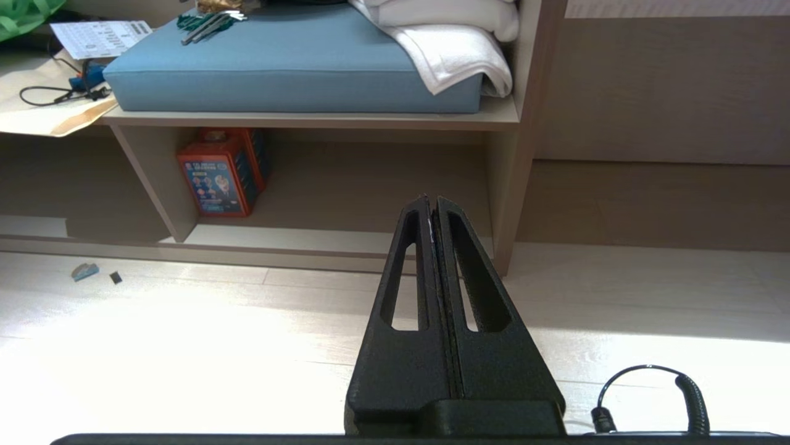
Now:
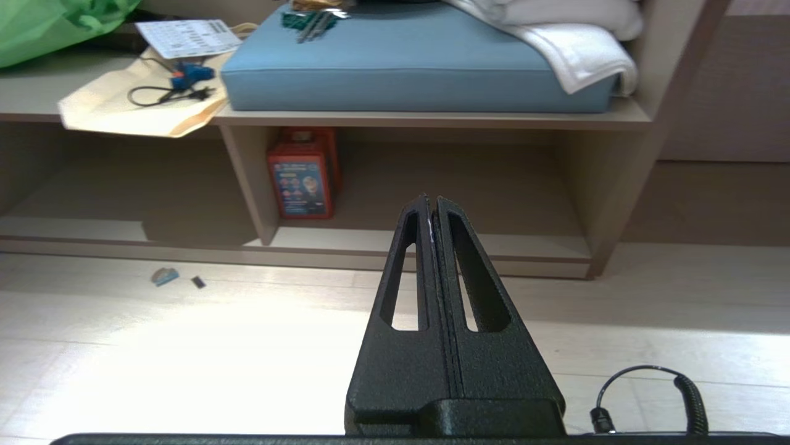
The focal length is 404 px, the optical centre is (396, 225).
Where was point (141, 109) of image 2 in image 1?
[36, 108]
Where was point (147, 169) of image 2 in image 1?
[84, 167]
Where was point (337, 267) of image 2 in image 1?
[251, 264]
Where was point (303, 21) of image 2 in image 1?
[197, 23]
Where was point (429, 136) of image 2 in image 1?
[360, 136]
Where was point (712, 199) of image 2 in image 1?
[637, 200]
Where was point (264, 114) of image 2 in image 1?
[151, 114]
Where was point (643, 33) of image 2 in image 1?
[518, 34]
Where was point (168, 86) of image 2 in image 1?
[66, 87]
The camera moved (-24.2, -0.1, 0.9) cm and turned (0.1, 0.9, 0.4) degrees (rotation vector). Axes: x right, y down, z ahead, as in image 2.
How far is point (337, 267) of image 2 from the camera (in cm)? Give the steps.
Match in image 1: (251, 264)
Lens distortion: small
Without the rotation = (251, 264) rotated by (-0.1, -0.9, -0.4) degrees = (244, 266)
Parallax in x = 244 − 337 = -93 px
Pixels from centre = 244 − 396 = -152 px
Depth = (focal length × move right − pixels from centre × move ahead) ÷ parallax = (404 × (-24.2) − (-152) × 0.9) ÷ (-93) = (-9776.8 − (-136.8)) ÷ (-93) = -9640 ÷ (-93) = 103.7 cm
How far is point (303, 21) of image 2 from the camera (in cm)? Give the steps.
Match in image 1: (197, 23)
Lens distortion: small
Without the rotation = (197, 23) rotated by (-0.1, -0.9, -0.4) degrees = (188, 24)
Parallax in x = 188 − 303 = -115 px
Pixels from centre = 188 − 396 = -208 px
Depth = (focal length × move right − pixels from centre × move ahead) ÷ parallax = (404 × (-24.2) − (-208) × 0.9) ÷ (-115) = (-9776.8 − (-187.2)) ÷ (-115) = -9589.6 ÷ (-115) = 83.4 cm
